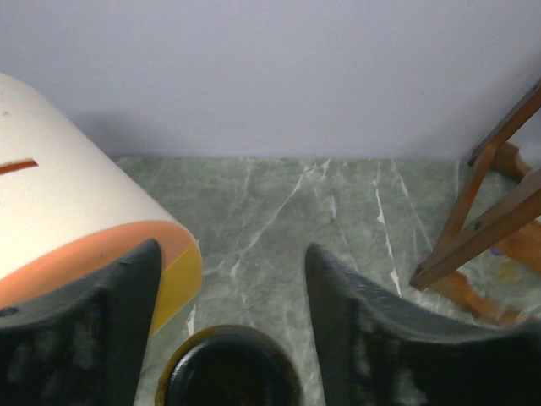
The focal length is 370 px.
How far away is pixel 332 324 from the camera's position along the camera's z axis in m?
0.104

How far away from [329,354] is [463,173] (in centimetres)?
46.8

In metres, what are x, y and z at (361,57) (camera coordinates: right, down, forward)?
(0.091, -0.146, 0.373)

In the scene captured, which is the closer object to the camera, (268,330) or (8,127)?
(8,127)

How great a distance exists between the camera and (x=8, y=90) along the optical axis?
0.216 metres

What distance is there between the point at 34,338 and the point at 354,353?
0.211 ft

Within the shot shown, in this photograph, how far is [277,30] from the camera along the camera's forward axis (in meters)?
0.342

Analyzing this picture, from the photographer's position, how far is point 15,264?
0.441 feet

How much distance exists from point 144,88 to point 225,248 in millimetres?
196

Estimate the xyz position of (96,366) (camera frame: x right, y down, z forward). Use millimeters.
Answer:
(-41, 39, 83)

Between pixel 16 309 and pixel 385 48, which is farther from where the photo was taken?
pixel 385 48

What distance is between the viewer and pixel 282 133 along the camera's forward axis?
45.2cm

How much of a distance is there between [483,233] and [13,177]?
0.321 meters

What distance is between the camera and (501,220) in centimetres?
27.9

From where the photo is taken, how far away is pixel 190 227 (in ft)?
1.379

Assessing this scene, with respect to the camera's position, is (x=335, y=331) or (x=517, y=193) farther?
(x=517, y=193)

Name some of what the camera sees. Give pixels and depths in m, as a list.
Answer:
- wine bottle [228,372]: 0.088 m

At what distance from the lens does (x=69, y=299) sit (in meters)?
0.082
